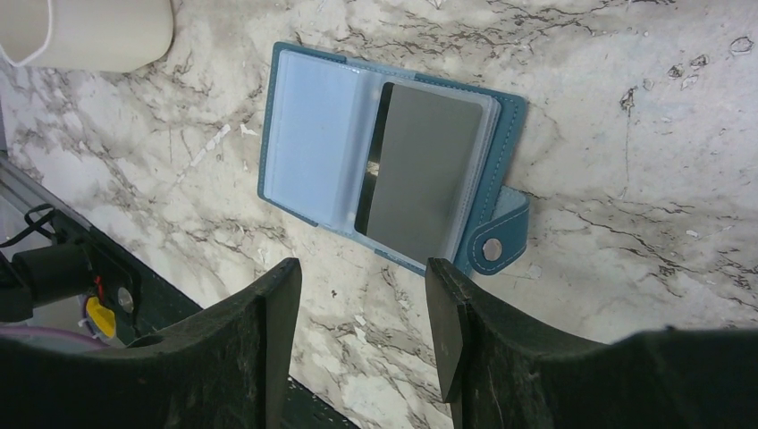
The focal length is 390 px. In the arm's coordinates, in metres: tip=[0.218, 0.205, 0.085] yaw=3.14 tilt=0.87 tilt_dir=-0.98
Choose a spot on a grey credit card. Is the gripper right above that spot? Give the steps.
Grey credit card: at (427, 122)
Going straight down, the gripper lands at: (434, 232)
Gap right in the picture ≈ -0.003 m
Gap up in the picture ≈ 0.055 m
Picture right, in the arm's axes = (cos(yaw), sin(yaw)) = (cos(3.14), sin(3.14)) = (-1.000, 0.002)
Picture up, in the arm's axes = (-sin(yaw), cos(yaw)) = (-0.002, -1.000)
Move = gap right · picture right + gap up · picture up = -0.003 · (-1.000, 0.002) + 0.055 · (-0.002, -1.000) = (0.003, -0.055) m
Target = tip + move = (0.218, 0.205) + (0.003, -0.055) = (0.221, 0.150) m
Length of the move = √(0.003² + (-0.055)²) = 0.055 m
Lined up (within 0.02 m)? 0.055 ≥ 0.02, so no
